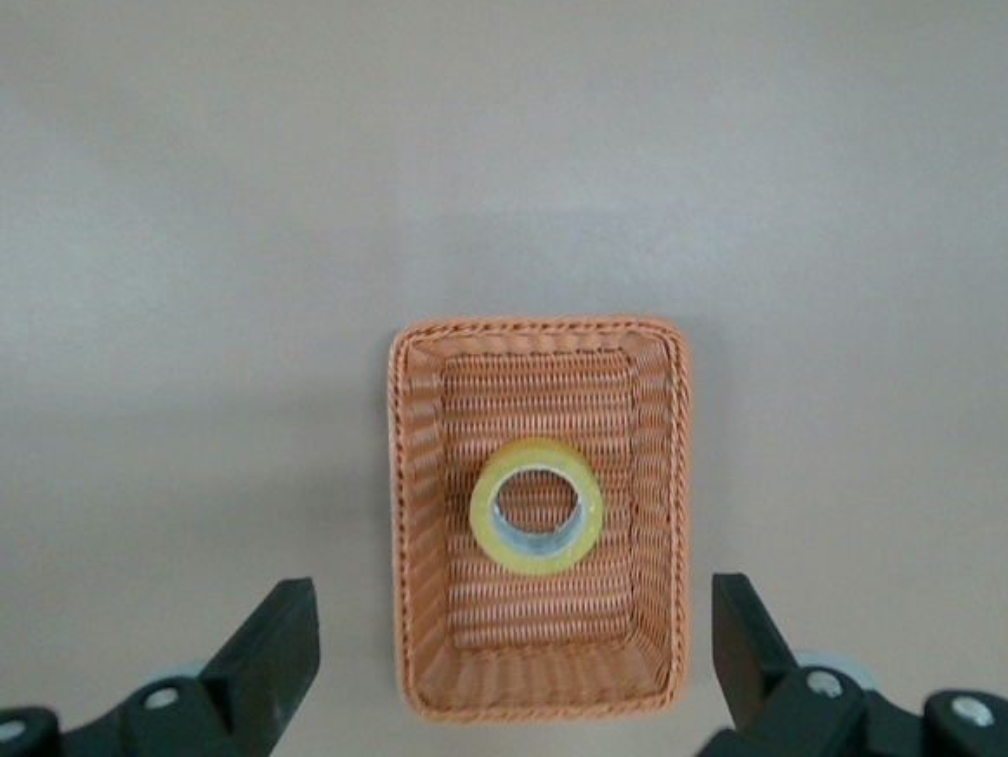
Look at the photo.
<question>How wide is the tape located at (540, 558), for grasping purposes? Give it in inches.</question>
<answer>4.4</answer>
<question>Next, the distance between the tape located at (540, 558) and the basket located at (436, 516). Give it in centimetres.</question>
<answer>10.0</answer>
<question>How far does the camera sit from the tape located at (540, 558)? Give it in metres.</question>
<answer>0.575</answer>
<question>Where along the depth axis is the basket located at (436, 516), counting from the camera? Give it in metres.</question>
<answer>0.597</answer>
